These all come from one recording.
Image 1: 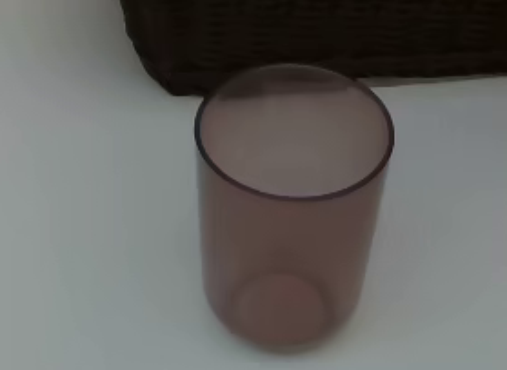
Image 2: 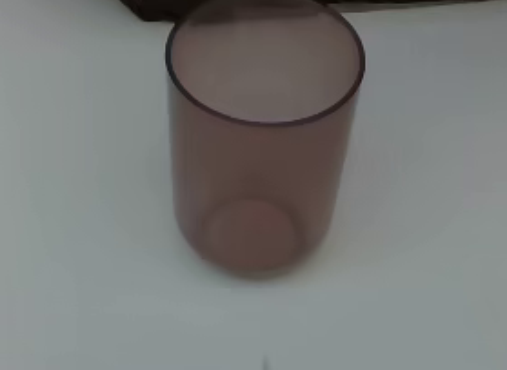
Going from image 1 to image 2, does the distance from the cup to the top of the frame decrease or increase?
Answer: decrease
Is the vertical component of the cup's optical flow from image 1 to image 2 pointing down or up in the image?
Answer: up
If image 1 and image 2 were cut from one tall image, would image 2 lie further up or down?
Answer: down
